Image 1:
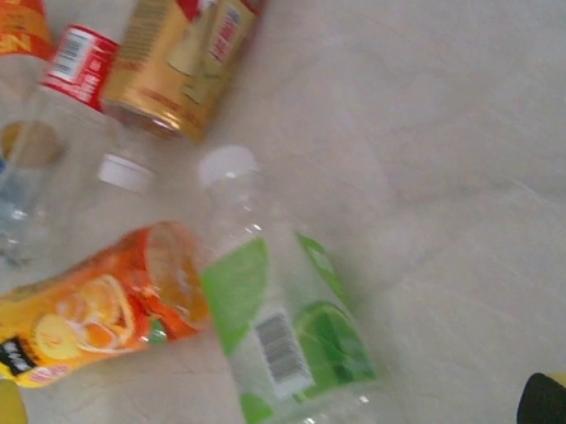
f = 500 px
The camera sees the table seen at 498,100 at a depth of 252 millimetres.
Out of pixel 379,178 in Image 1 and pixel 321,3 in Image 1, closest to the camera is pixel 379,178 in Image 1.
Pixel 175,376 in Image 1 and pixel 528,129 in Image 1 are 230 millimetres apart.
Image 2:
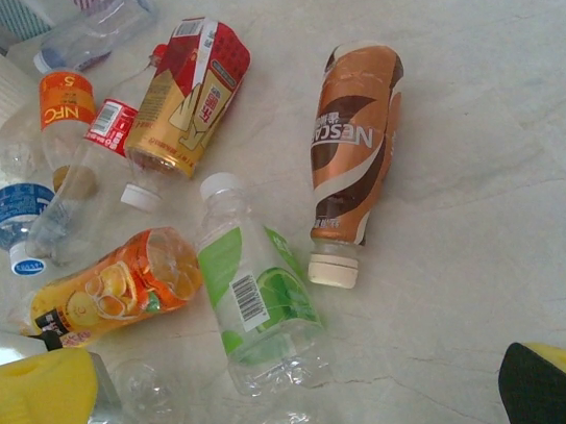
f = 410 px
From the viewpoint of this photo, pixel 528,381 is 81 millimetres away.
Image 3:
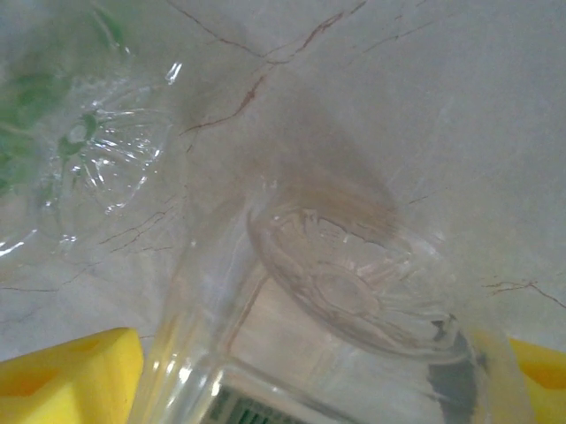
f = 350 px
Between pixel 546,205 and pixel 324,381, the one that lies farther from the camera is pixel 324,381.
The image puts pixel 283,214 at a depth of 99 millimetres.
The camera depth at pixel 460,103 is 78 millimetres.
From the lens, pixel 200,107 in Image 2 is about 359 millimetres away.
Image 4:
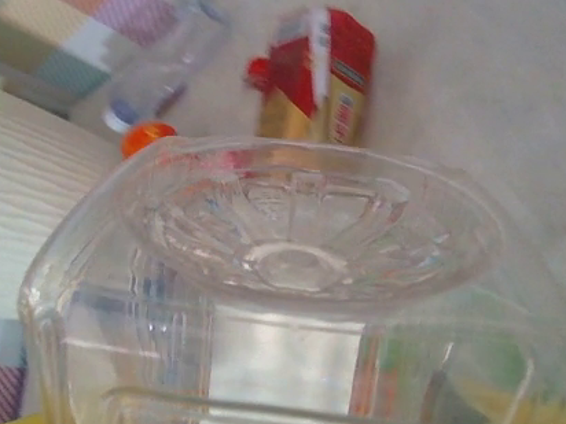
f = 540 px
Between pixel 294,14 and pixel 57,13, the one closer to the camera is pixel 294,14.
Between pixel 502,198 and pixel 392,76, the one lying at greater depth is pixel 392,76.
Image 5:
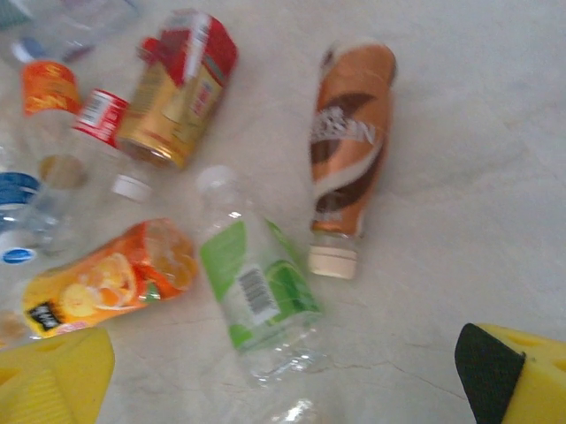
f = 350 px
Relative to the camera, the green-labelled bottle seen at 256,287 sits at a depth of 210 millimetres.
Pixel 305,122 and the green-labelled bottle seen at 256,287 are 164 millimetres apart.
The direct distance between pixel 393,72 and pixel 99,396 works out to 249 millimetres.
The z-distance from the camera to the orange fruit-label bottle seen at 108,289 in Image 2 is 301 millimetres.
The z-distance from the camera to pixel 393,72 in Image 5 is 245 millimetres.
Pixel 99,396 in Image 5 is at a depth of 88 millimetres.
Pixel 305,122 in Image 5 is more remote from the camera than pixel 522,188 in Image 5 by 80 millimetres.
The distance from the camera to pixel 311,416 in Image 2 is 259 millimetres.
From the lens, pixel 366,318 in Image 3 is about 107 millimetres away.
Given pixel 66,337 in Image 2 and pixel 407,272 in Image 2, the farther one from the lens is pixel 66,337 in Image 2.
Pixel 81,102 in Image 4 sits 796 millimetres from the camera.
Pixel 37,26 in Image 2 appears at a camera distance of 683 millimetres.
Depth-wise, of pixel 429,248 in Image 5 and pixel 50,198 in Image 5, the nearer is pixel 429,248 in Image 5.
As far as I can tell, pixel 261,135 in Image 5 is 322 millimetres from the camera.
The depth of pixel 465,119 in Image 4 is 335 millimetres.
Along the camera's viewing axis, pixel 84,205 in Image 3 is 115 millimetres out.
